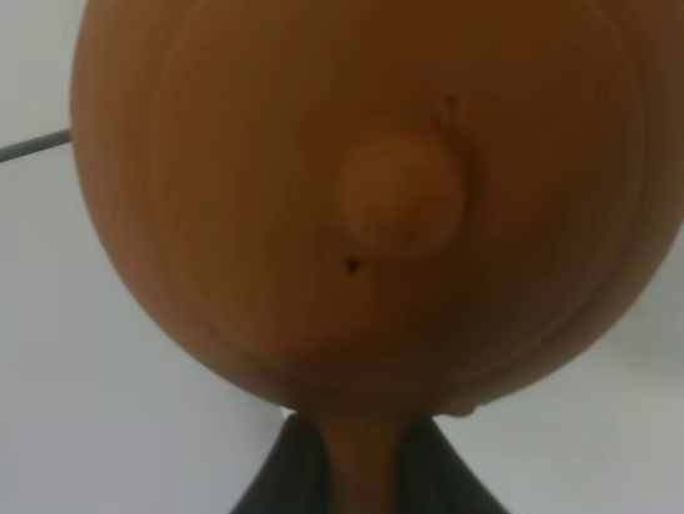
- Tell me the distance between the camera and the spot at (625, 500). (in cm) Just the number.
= 21.8
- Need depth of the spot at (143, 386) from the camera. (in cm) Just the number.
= 29.6
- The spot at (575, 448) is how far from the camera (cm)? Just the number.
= 22.2
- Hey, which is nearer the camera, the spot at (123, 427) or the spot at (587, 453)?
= spot at (587, 453)
